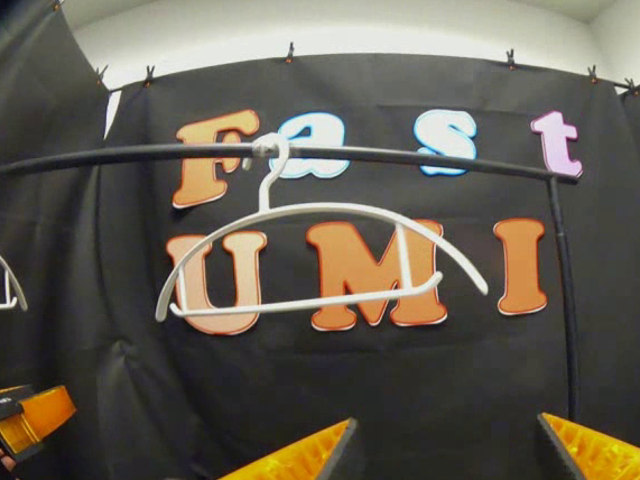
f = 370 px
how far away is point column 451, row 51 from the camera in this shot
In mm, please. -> 1547
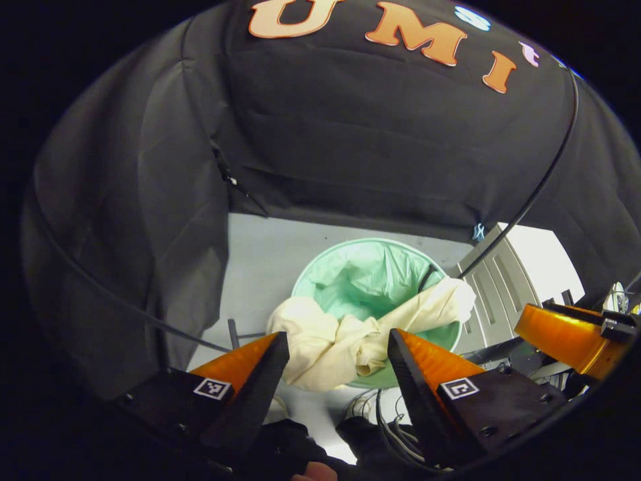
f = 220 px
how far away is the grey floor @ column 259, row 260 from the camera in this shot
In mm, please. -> 961
